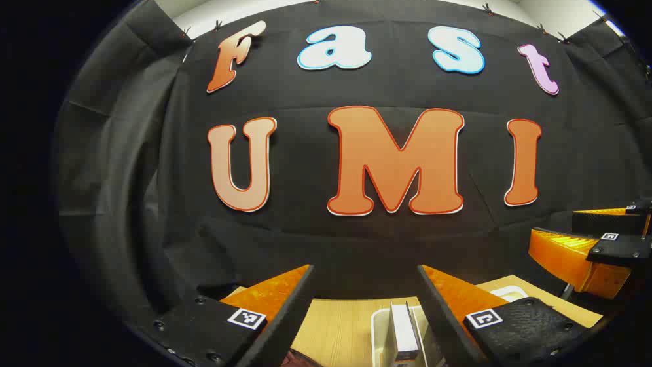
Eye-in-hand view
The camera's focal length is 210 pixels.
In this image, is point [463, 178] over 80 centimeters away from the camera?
nope
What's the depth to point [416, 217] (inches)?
20.0 inches
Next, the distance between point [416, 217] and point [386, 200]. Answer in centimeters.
10.2 centimeters
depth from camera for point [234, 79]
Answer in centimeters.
57.6 centimeters
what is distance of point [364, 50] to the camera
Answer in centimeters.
49.1 centimeters
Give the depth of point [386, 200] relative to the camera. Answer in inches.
19.9 inches
